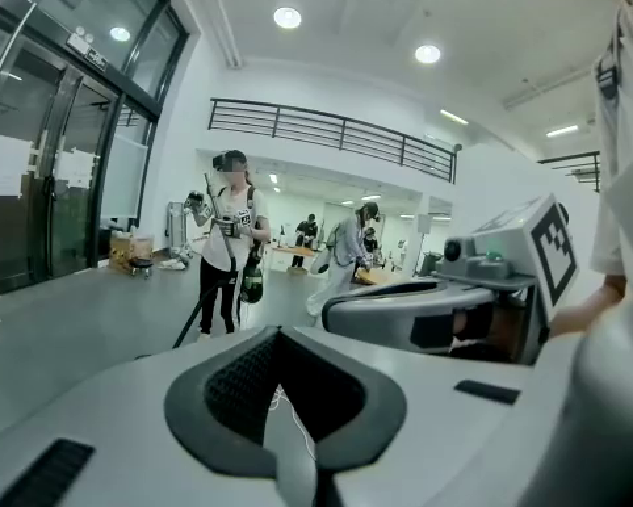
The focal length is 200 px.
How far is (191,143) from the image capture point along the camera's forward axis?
10.965 feet

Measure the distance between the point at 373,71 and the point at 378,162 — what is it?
2460mm

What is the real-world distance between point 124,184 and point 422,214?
5795 millimetres

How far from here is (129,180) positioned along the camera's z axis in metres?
2.201

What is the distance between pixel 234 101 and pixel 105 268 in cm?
448.5

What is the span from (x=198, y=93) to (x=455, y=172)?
21.852 feet

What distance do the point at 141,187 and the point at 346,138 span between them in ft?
14.707

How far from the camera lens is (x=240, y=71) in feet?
11.851

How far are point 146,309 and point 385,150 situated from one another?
216.81 inches

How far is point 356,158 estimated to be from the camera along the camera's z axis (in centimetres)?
424.3

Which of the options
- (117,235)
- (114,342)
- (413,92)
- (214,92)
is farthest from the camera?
(413,92)

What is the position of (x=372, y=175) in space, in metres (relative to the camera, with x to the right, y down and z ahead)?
(1.321, -1.762, 4.356)

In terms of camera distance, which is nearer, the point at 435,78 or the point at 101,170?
the point at 101,170

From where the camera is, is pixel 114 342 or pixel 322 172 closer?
pixel 114 342

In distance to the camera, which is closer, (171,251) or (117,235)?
(117,235)

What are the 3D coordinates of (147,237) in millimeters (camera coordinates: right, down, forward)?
(-2656, -216, 2439)

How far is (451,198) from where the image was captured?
4.778 m

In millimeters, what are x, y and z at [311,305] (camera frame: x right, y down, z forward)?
(-54, 739, 2806)

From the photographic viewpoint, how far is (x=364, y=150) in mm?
4393

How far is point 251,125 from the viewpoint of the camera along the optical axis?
385.1cm

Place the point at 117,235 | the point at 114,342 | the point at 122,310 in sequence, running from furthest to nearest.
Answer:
the point at 117,235 → the point at 122,310 → the point at 114,342

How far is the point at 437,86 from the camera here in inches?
155.30

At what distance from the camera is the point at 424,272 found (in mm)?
4416
